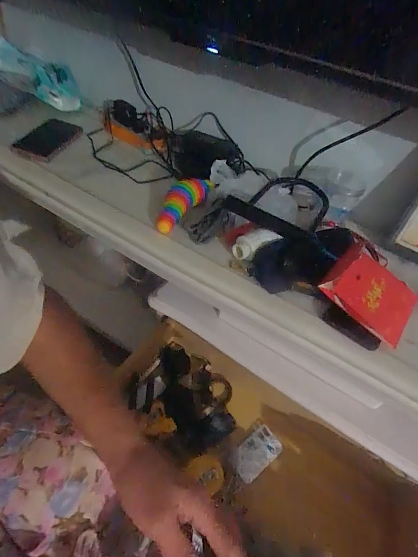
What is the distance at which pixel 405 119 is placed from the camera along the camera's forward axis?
472mm

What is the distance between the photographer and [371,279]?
1.546ft

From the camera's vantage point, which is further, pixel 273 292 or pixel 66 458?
pixel 273 292

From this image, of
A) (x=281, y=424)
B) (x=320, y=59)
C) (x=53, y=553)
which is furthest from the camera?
(x=281, y=424)

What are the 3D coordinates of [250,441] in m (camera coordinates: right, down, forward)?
(0.078, 0.302, 0.589)

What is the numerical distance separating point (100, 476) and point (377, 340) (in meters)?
0.363

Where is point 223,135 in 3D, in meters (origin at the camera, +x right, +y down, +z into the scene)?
(0.031, -0.308, 0.685)

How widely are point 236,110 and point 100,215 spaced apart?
16.56 inches

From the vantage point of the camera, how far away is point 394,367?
40.6cm

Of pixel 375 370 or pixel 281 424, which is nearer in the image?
pixel 375 370

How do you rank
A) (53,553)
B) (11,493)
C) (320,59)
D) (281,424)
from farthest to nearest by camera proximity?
(281,424), (320,59), (53,553), (11,493)

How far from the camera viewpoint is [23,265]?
35.1 cm

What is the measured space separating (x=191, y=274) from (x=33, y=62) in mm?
647

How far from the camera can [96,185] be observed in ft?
1.906

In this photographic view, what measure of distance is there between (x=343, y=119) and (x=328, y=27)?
0.722 feet

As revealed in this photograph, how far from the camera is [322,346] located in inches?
16.80

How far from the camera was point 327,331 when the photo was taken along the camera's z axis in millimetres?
431

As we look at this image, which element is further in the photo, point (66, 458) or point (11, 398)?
point (11, 398)

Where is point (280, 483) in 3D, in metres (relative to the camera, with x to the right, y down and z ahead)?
(0.122, 0.352, 0.547)

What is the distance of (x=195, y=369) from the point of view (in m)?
0.647

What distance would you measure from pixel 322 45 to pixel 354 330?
36.5 cm

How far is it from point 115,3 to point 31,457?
2.312 feet

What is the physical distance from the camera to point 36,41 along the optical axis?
726 millimetres
